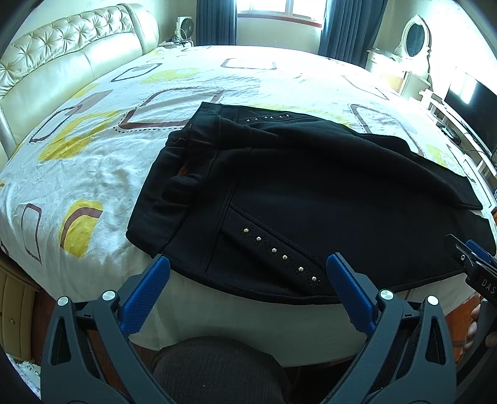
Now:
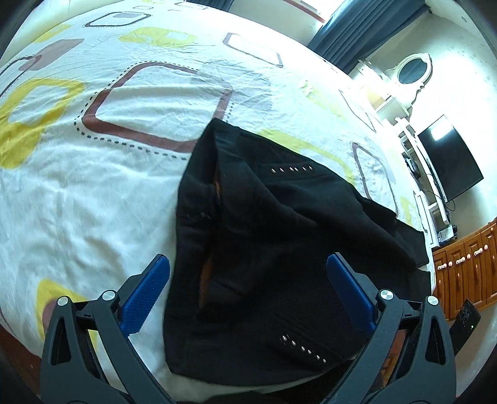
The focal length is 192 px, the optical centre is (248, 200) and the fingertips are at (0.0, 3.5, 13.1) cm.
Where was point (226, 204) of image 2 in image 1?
[194, 128]
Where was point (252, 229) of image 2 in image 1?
[214, 141]
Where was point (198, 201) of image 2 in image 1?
[181, 136]
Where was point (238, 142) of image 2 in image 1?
[221, 110]
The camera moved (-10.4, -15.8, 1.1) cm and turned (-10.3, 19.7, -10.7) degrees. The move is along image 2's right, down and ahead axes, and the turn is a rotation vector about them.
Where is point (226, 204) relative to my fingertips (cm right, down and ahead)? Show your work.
Same point in image 1: (194, 128)
Lens distortion: small
Without the rotation = (194, 128) rotated by (10.3, -19.7, 10.7) degrees = (125, 48)
Shift in y = 48 − 204 = -156 px
Pixels from centre = 48 − 200 = -152 px
Depth = (focal length × move down − pixels from centre × move ahead) ÷ shift = (192 × (-15.8) − (-152) × 1.1) ÷ (-156) = (-3033.6 − (-167.2)) ÷ (-156) = -2866.4 ÷ (-156) = 18.4 cm
Right of the camera = (x − centre x) × depth ÷ focal length = (226 − 248) × 18.4 ÷ 192 = -2.1 cm
Down from the camera = (y − centre y) × depth ÷ focal length = (204 − 200) × 18.4 ÷ 192 = 0.4 cm
From the fingertips = (right, down, depth) − fingertips = (-2.1, 0.4, 18.4) − (0.0, 3.5, 13.1) = (-2.1, -3.1, 5.3) cm
Would the fingertips close on that exact spot? no
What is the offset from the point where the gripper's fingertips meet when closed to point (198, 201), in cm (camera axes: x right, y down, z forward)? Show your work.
Same point in image 1: (181, 136)
Lens distortion: too large to triangulate
Depth ≈ 18.2 cm
Right of the camera = (x − centre x) × depth ÷ focal length = (198 − 248) × 18.2 ÷ 192 = -4.7 cm
Down from the camera = (y − centre y) × depth ÷ focal length = (201 − 200) × 18.2 ÷ 192 = 0.1 cm
From the fingertips = (right, down, depth) − fingertips = (-4.7, 0.1, 18.2) − (0.0, 3.5, 13.1) = (-4.7, -3.4, 5.1) cm
Would the fingertips close on that exact spot? no
